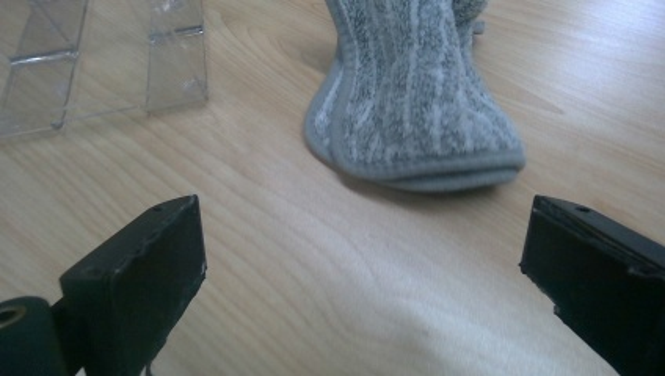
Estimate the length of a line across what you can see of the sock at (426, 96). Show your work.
Physical span: about 10.6 cm
Edge pixels: (314, 96), (490, 96)
Apparent span = 490 - 314 = 176 px
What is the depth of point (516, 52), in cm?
24.3
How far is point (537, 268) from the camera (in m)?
0.09
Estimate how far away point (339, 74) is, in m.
0.22
